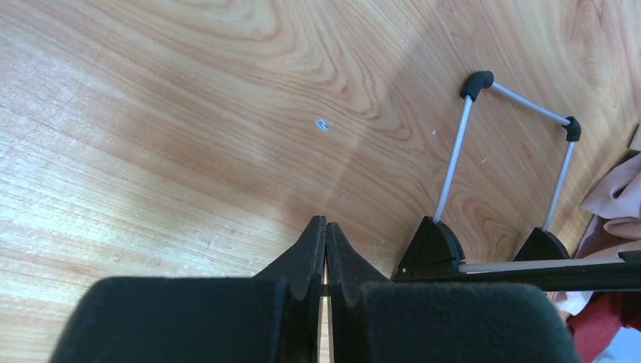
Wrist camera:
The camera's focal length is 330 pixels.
**Estimate depth: pixel (292,255).
a) 18.5cm b) 35.5cm c) 9.6cm d) 68.0cm**
c)

**Depth of pixel (550,76) from the viewer?
a) 45.9cm b) 25.5cm**
b)

**Is pixel (212,297) farther from the camera than pixel (310,51), or is it the other way around?
a) pixel (212,297) b) pixel (310,51)**
b)

**Where along the depth axis is pixel (288,213), counting from the camera?
a) 47.5cm b) 28.6cm c) 17.2cm d) 79.0cm**
c)

**What's the distance from my viewpoint to pixel (531,272)?
a) 9.8cm b) 17.0cm**
b)

